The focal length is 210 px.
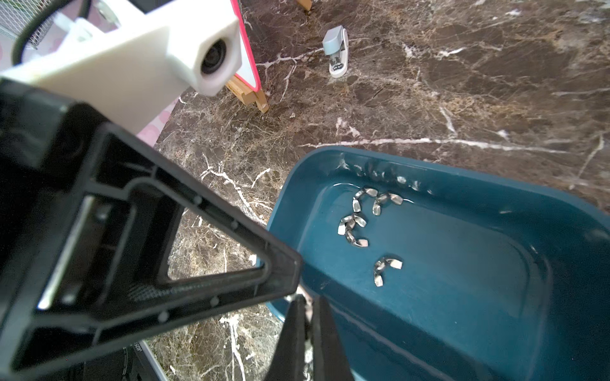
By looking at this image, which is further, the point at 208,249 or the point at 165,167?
the point at 208,249

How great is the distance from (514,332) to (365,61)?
0.331 metres

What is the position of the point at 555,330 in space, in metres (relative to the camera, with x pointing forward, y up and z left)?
(0.159, -0.097, -0.189)

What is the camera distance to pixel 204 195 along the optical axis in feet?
0.248

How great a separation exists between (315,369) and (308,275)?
202mm

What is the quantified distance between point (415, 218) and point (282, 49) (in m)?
0.375

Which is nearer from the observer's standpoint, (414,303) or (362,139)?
(414,303)

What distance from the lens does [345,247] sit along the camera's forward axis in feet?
0.815

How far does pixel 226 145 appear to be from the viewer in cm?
40.6

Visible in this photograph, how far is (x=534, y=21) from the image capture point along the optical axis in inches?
9.16

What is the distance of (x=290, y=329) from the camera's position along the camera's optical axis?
0.075 meters

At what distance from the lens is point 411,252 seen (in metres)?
0.218

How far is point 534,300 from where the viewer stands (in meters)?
0.171

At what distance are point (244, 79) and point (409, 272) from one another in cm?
33.5

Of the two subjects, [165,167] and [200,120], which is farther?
[200,120]

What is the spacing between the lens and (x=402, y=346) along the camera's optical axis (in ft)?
0.651

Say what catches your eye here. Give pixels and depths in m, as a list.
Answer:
- small stapler (335, 53): 0.313 m

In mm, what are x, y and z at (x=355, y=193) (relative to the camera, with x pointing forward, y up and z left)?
(261, -2, -65)
